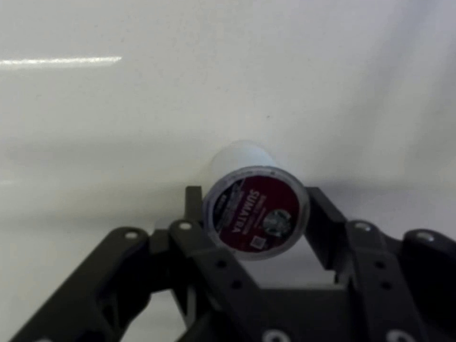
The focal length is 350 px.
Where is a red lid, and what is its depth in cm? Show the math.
Pixel: (249, 226)
Edge pixels: (213, 184), (300, 238)
Apparent size = √((300 - 213)² + (238 - 184)²) = 102 px
True size ≈ 4.9 cm
Distance = focal length × true size / apparent size = 350 × 4.9 / 102 = 16.8 cm
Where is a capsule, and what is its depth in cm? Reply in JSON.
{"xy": [253, 204], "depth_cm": 15.9}
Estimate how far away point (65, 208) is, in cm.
22.0
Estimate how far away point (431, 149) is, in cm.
19.7
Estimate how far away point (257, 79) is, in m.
0.183
